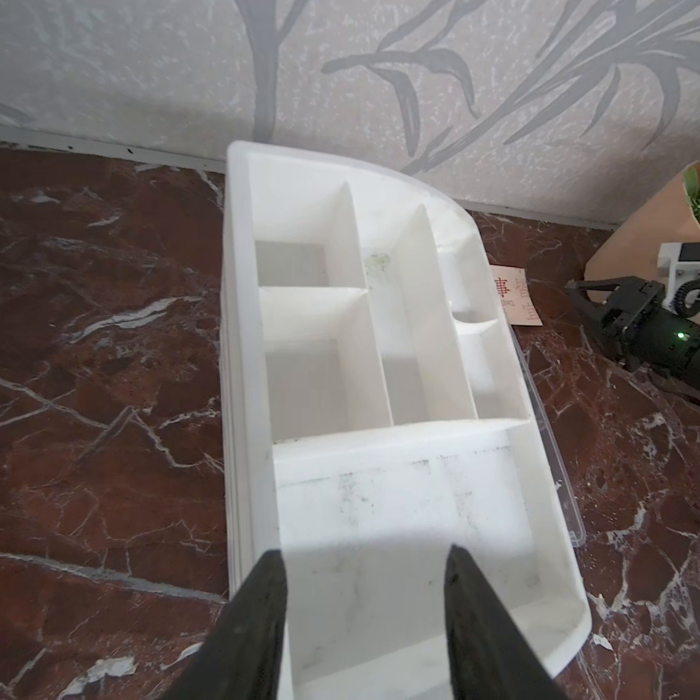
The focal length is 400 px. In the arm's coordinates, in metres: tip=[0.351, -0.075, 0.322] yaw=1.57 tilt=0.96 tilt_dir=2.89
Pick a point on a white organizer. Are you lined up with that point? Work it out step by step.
White organizer: at (353, 362)
Going straight down, the gripper lands at: (249, 554)
Error right in the picture ≈ 0.022 m
Error up in the picture ≈ 0.086 m
Picture right, in the arm's axes = (cos(yaw), sin(yaw)) = (cos(1.57), sin(1.57)) = (0.001, 1.000)
Picture up, in the arm's axes = (-sin(yaw), cos(yaw)) = (-1.000, 0.001)
Move = error right × picture right + error up × picture up = 0.022 × (0.001, 1.000) + 0.086 × (-1.000, 0.001) = (-0.086, 0.022) m
New position = tip + move = (0.351, -0.075) + (-0.086, 0.022) = (0.265, -0.053) m
Distance to move = √((-0.086)² + 0.022²) = 0.089 m
Lined up (within 0.02 m)? 0.089 ≥ 0.02, so no
